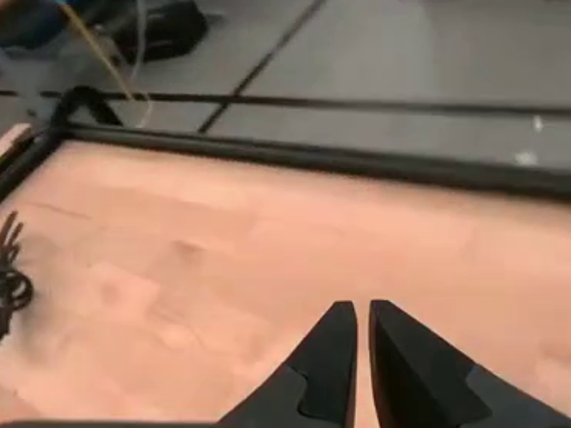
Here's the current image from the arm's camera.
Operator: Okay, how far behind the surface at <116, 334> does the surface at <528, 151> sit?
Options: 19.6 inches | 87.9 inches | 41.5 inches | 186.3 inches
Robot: 41.5 inches
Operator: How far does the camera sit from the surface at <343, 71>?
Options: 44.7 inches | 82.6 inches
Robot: 82.6 inches
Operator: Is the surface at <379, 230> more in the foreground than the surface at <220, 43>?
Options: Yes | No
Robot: Yes
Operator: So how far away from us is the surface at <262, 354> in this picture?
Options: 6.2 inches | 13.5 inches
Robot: 13.5 inches
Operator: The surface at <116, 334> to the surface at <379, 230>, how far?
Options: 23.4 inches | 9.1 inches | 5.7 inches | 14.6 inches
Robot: 9.1 inches
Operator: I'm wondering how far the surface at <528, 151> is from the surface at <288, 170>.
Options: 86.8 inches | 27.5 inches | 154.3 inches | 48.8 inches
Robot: 48.8 inches
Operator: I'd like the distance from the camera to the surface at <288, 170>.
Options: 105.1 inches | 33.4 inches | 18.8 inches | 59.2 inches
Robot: 18.8 inches
